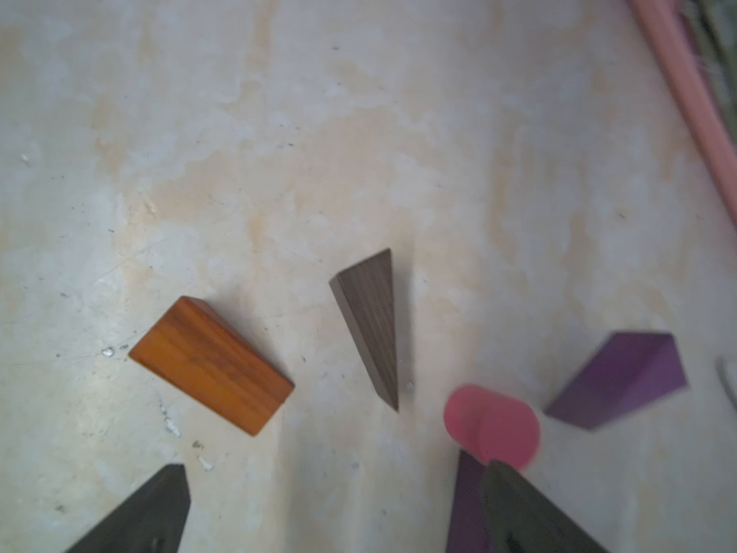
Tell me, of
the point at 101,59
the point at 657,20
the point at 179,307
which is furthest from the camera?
the point at 657,20

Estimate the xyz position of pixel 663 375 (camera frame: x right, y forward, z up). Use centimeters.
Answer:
(13.9, 16.0, -4.4)

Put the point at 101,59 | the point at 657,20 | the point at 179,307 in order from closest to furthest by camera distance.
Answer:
the point at 179,307
the point at 101,59
the point at 657,20

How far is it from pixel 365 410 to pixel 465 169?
0.13 metres

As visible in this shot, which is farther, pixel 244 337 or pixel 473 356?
pixel 473 356

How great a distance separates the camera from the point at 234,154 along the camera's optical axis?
0.15m

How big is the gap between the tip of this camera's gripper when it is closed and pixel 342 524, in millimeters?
75

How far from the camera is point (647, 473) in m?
0.18

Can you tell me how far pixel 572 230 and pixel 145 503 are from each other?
0.22 metres

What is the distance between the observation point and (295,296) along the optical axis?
0.15 metres

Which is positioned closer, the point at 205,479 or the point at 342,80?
the point at 205,479

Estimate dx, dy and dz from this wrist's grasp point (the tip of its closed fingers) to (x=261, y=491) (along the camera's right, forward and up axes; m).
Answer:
(-0.041, 0.044, -0.038)

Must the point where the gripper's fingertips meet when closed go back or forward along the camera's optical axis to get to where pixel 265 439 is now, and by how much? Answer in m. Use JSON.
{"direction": "forward", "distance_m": 0.047}

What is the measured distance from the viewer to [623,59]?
0.21 metres

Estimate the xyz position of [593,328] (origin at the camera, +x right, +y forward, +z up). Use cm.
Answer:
(12.4, 18.5, -2.8)

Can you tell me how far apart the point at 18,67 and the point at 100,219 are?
0.241 ft

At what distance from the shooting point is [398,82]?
175 millimetres

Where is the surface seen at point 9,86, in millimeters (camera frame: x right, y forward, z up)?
(-164, 129, 81)

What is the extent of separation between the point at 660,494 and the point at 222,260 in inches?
10.41

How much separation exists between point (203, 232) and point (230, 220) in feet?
0.04

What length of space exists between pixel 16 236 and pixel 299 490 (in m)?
0.17

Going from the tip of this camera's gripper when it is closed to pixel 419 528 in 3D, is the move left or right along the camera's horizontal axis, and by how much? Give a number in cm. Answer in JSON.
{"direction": "right", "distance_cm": 3.4}

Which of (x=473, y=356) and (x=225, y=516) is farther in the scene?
(x=473, y=356)

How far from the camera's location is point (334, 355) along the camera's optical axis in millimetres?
150

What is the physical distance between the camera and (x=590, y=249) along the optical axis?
191 millimetres

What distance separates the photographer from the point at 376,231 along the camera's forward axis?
0.16 metres

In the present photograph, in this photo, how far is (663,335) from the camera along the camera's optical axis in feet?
0.54
